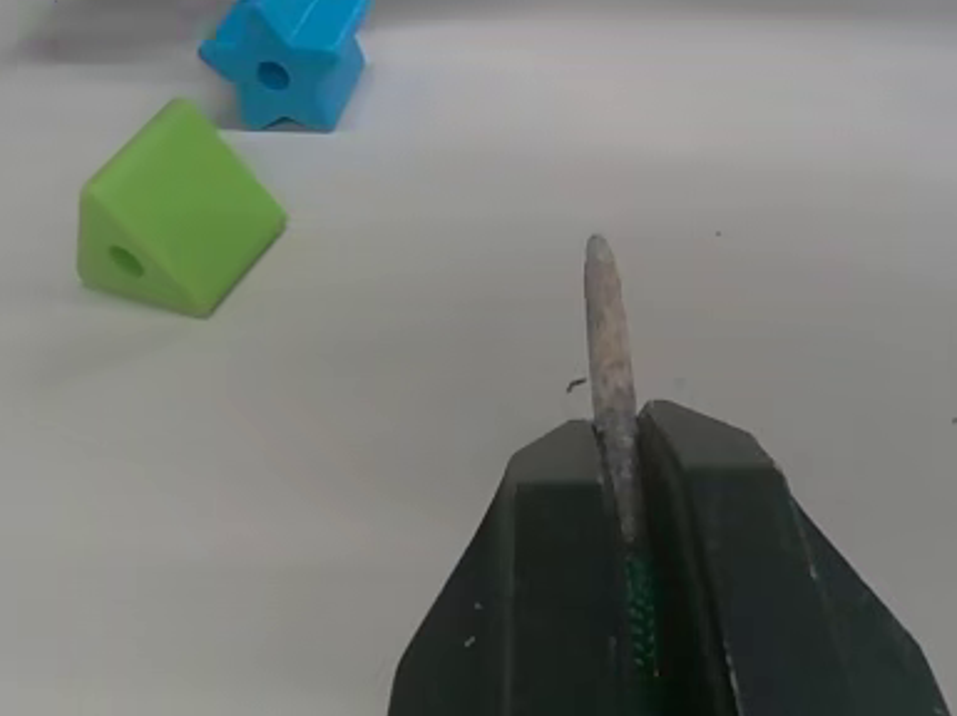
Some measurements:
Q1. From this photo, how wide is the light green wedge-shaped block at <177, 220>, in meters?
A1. 0.036 m.

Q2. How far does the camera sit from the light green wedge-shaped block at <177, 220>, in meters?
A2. 0.184 m.

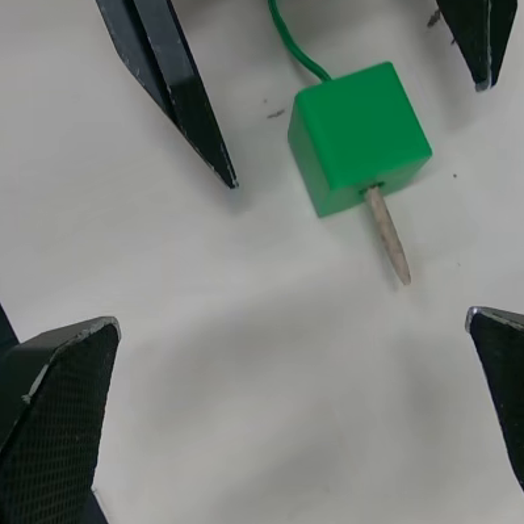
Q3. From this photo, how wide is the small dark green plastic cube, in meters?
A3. 0.035 m.

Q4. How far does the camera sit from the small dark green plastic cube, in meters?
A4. 0.135 m.

